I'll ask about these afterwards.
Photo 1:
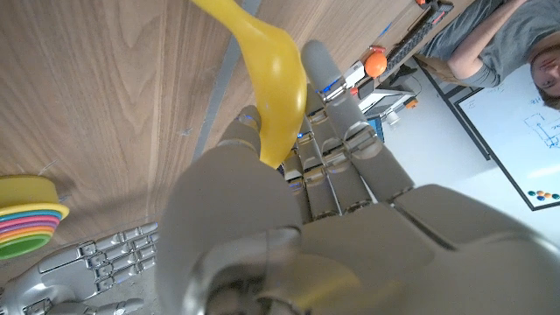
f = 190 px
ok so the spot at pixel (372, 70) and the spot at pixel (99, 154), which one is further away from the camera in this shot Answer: The spot at pixel (372, 70)
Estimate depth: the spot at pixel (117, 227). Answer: Approx. 54.7 centimetres
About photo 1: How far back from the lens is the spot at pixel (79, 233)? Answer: Approx. 46.3 centimetres
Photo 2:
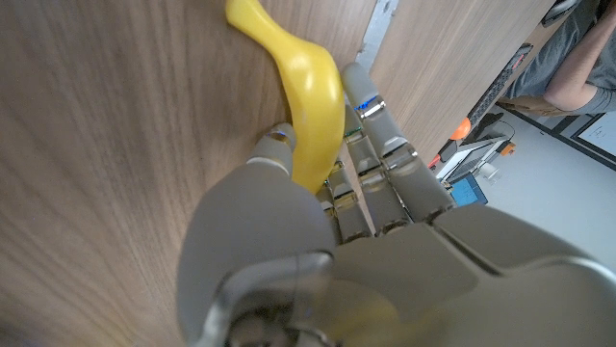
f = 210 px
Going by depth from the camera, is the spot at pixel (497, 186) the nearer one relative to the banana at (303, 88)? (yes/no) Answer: No
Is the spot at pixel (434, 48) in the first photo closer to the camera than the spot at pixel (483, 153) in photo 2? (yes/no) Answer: Yes
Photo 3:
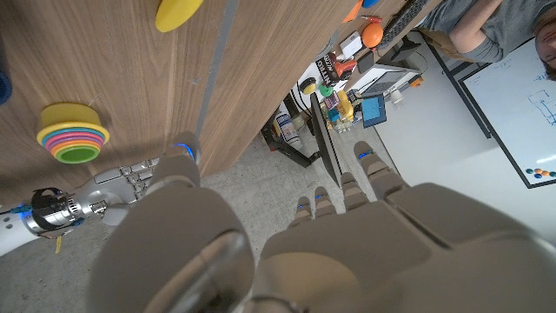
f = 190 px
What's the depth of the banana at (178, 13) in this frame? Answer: Approx. 24.7 centimetres
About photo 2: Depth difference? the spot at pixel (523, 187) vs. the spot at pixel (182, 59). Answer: Approx. 154.2 centimetres
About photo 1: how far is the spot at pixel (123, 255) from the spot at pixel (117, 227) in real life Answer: Approx. 23.0 centimetres
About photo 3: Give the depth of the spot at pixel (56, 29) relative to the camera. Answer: Approx. 23.1 centimetres
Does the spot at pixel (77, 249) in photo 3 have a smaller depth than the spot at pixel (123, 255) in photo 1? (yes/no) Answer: No
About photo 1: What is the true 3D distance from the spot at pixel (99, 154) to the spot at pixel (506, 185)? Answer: Approx. 235.3 centimetres
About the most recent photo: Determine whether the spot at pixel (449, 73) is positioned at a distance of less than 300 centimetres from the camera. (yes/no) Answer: Yes
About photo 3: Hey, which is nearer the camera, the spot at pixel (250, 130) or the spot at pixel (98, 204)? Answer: The spot at pixel (98, 204)
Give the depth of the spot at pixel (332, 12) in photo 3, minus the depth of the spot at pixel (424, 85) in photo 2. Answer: 18.7 centimetres
